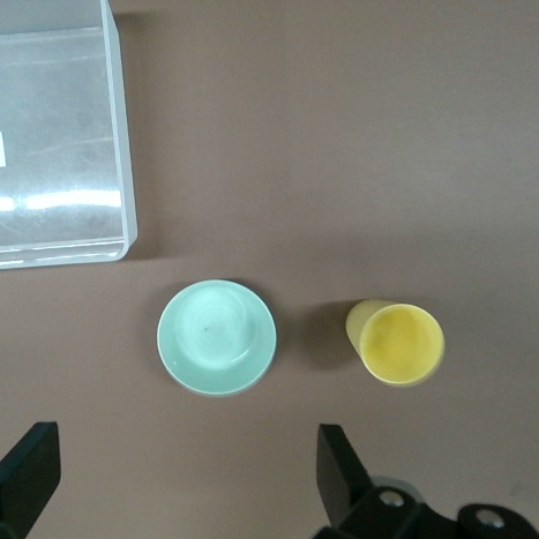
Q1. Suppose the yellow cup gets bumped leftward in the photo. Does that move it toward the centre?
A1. yes

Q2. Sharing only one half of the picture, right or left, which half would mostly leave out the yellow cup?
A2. left

